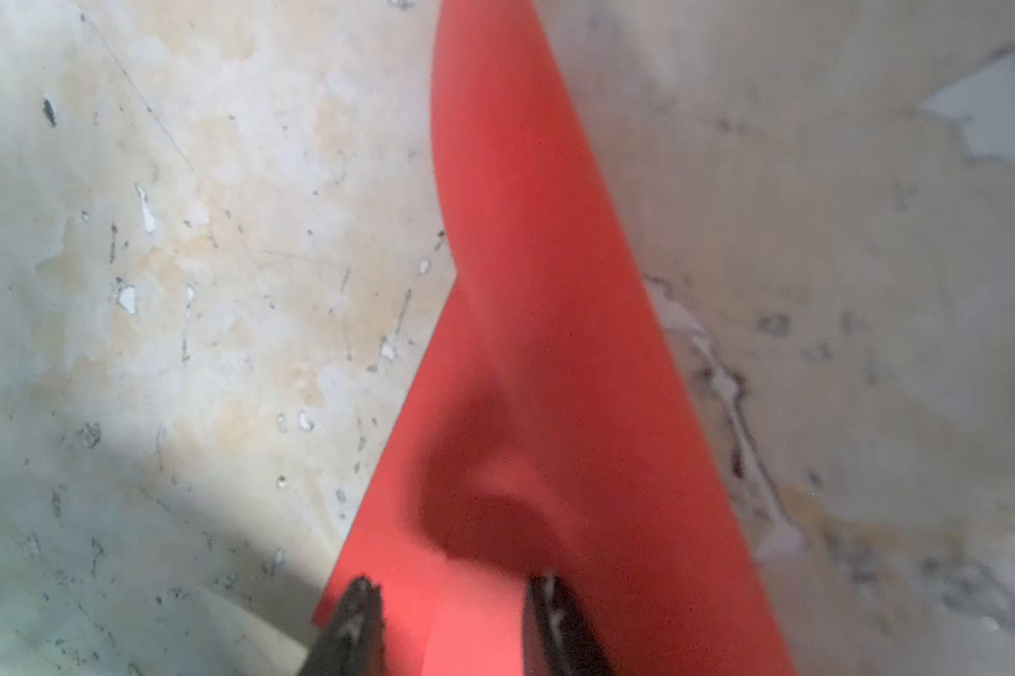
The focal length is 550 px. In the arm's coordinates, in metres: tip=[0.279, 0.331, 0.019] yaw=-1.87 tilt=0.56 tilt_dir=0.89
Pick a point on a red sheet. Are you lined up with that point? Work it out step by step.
Red sheet: at (546, 467)
Where the gripper would land: (463, 574)
Offset right in the picture: about 0.014 m
Offset up in the picture: about 0.026 m
Picture right, in the arm's axes = (cos(yaw), sin(yaw)) = (cos(-1.87), sin(-1.87)) = (-0.295, -0.956)
Picture up, in the arm's axes = (-sin(yaw), cos(yaw)) = (0.956, -0.295)
Move = offset right * picture right + offset up * picture up = 0.014 * (-0.295, -0.956) + 0.026 * (0.956, -0.295) = (0.021, -0.021) m
Target = tip + move = (0.279, 0.331) + (0.021, -0.021) = (0.300, 0.310) m
Distance to move = sqrt(0.021^2 + (-0.021)^2) = 0.030 m
Lined up (within 0.02 m)? 0.030 >= 0.02, so no
